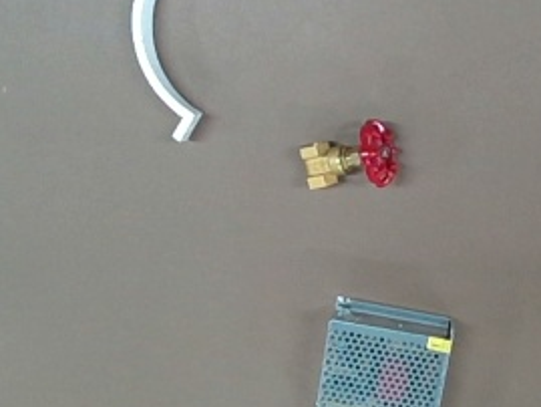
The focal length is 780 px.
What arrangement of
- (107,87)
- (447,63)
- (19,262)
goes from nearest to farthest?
1. (447,63)
2. (107,87)
3. (19,262)

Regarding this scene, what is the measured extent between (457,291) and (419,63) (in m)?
0.189

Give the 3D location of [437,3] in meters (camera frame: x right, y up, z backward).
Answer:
(0.129, 0.155, -0.589)

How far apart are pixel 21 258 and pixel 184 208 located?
0.491 feet

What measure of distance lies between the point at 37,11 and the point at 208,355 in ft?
1.031

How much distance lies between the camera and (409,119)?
0.611 metres

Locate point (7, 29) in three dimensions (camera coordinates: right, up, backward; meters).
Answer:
(-0.208, 0.141, -0.667)

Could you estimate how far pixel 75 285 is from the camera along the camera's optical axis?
701 millimetres

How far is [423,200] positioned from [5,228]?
35.3 centimetres

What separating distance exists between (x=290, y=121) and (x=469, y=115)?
0.470 feet

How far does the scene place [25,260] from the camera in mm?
705

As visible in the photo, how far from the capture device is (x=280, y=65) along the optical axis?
2.051 feet

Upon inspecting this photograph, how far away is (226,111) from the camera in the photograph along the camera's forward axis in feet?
2.107

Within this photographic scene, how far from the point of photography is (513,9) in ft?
1.893

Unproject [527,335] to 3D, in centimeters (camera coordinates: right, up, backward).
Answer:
(21.4, -11.0, -62.6)

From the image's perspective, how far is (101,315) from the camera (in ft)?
2.301

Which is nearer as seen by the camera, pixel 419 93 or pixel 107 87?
pixel 419 93

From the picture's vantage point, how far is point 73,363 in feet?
2.348

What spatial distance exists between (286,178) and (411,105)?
4.62 inches

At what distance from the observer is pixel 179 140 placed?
2.146ft

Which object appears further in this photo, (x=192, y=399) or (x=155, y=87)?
(x=192, y=399)

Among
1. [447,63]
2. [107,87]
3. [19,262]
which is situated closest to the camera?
[447,63]
